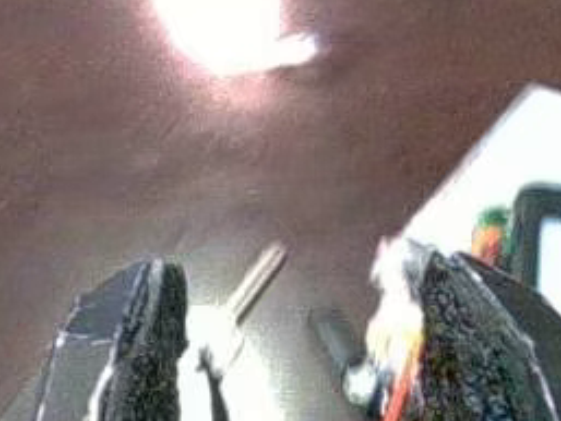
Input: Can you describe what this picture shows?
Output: A blurry wrist-camera view shows two dark gripper fingers over a brown surface with a bright glare, a few small objects between and near the fingers, and a white item with a dark-framed object at the right.
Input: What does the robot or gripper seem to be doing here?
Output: It seems to be reaching for or handling small objects on a brown surface, though the exact task isn't clear.
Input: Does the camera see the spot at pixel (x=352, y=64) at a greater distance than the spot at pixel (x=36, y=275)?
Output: yes
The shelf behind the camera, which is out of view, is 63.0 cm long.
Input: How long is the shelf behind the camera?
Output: The shelf behind the camera is 63.0 cm long.
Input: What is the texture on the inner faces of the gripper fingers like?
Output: Rough, speckled and dark
